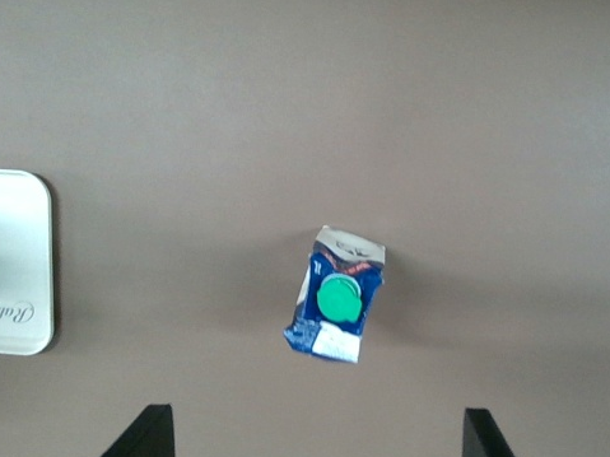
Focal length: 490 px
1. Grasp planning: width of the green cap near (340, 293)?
approximately 1.3 inches
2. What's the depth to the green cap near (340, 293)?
approximately 14.5 inches
